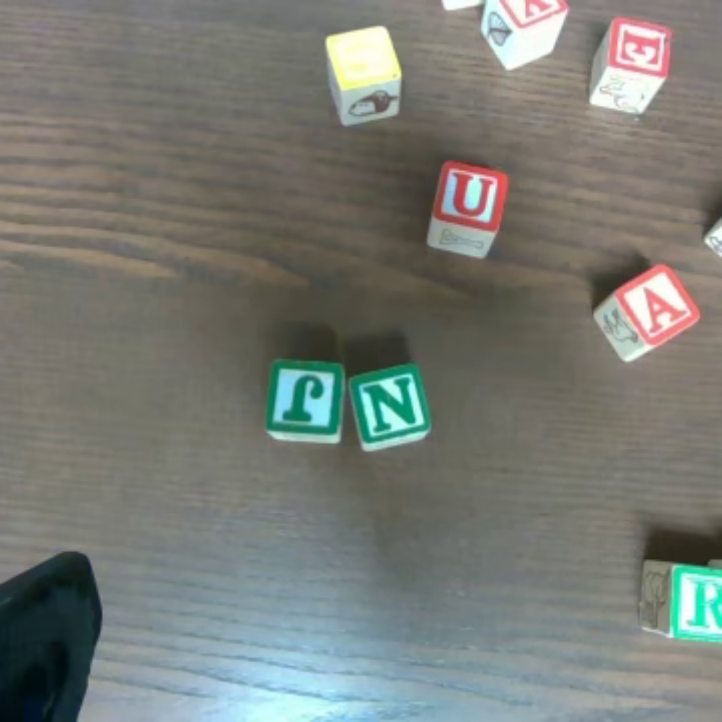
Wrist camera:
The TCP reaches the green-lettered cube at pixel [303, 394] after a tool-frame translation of 1.7 inches to the left, 2.2 inches down and 6.4 inches forward.
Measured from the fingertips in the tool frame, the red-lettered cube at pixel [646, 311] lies 4.0 inches to the right, 1.3 inches down and 7.7 inches forward.
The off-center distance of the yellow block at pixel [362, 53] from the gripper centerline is 0.9 inches to the left.
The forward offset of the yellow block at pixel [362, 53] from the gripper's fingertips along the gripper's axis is 10.4 inches.
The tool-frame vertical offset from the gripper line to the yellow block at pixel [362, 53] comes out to 2.7 inches up.
